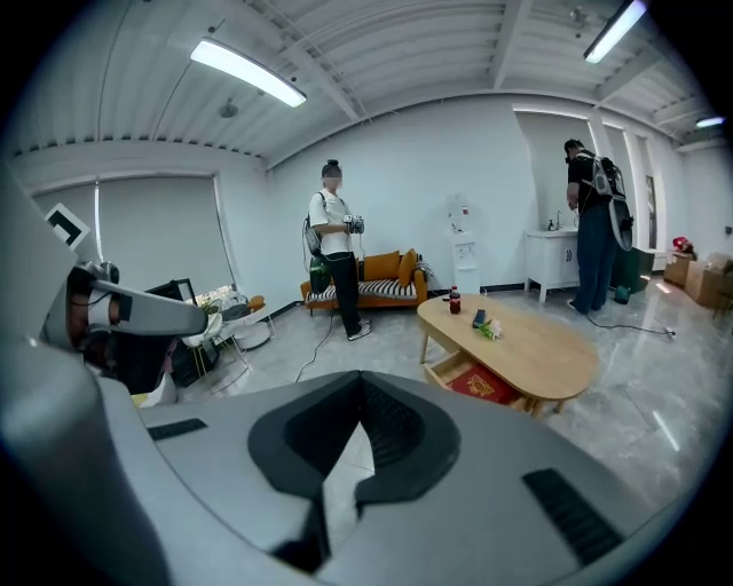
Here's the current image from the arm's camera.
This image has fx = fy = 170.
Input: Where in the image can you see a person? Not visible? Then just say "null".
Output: (335, 246)
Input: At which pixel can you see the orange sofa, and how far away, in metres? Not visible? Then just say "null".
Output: (373, 278), 2.40 m
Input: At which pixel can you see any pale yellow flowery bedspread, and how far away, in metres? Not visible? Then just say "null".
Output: null
